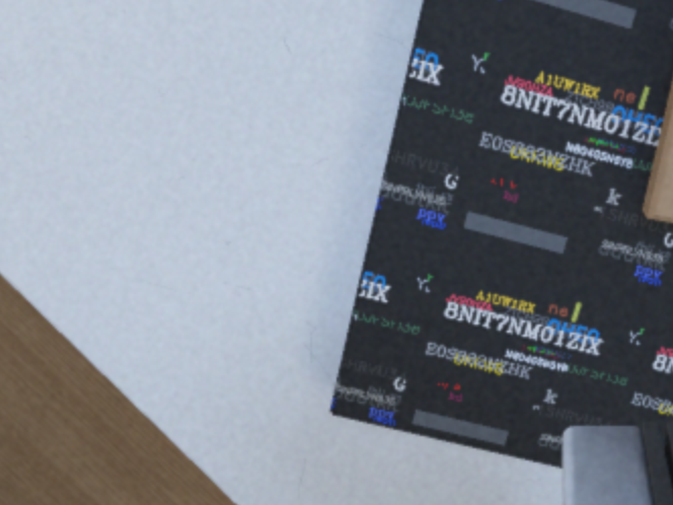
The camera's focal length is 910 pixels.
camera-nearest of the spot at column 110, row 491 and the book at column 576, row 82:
the book at column 576, row 82
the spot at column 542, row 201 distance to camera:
204 millimeters
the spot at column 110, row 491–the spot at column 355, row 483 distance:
1071 millimeters
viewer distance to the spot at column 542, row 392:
218 millimeters
